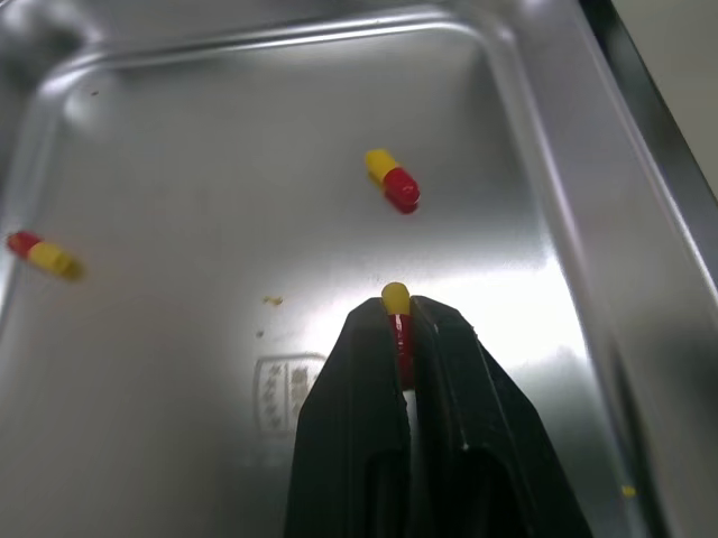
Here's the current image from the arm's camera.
Question: Give the 3D distance separating point [213, 139] and the red-yellow capsule at pixel [396, 303]. A rough figure will do. Don't use digits.
Answer: three inches

Question: From the camera, how far is point [223, 294]? A rough figure will do. Don't use digits.
Answer: five inches

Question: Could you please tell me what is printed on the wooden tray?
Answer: The tray is actually shiny metal rather than wood, and it has a small marking with characters on it.

Question: Who is nearer to the camera, point [213, 139] or the red-yellow capsule at pixel [396, 303]?
Answer: the red-yellow capsule at pixel [396, 303]

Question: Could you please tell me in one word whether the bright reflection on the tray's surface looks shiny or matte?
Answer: Shiny

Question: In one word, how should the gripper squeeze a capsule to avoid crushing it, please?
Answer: Gently

Question: Estimate the distance between the camera and the loose capsule at pixel [392, 181]. A rough figure will do. Don't use digits.
Answer: five inches

